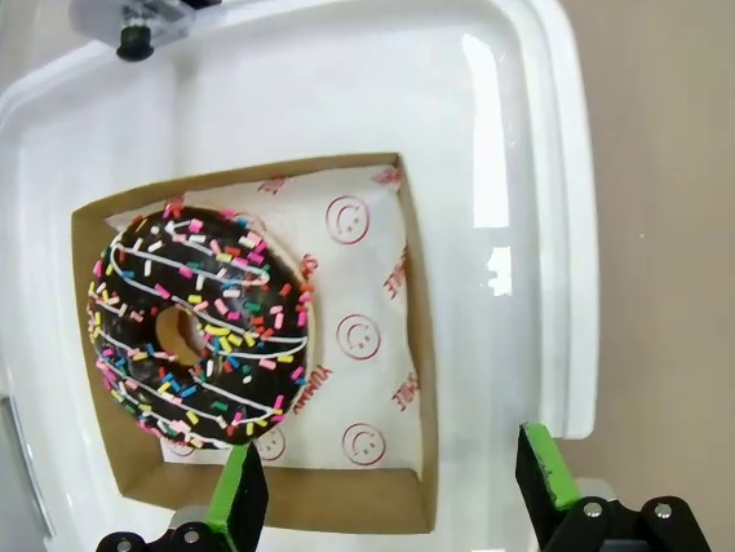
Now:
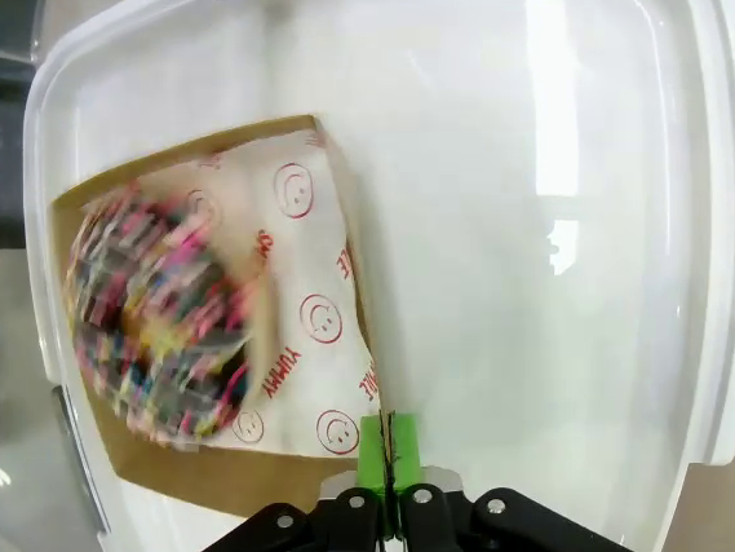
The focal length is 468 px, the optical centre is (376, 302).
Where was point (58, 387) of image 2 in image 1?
[6, 398]
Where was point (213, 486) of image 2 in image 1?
[139, 479]
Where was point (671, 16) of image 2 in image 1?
[509, 50]
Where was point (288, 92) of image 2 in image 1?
[193, 138]
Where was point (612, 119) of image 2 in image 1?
[456, 146]
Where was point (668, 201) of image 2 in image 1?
[508, 212]
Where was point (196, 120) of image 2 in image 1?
[121, 163]
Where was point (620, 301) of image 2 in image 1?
[470, 301]
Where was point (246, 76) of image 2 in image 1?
[160, 125]
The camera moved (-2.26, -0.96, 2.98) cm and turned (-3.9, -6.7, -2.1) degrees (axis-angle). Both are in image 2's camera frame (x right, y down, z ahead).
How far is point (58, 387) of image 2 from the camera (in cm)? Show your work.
In image 1: (6, 398)
Lens distortion: too large to triangulate
Depth ≈ 20.6 cm
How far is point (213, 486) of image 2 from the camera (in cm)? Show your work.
In image 1: (139, 479)
Lens distortion: too large to triangulate
Depth ≈ 16.8 cm
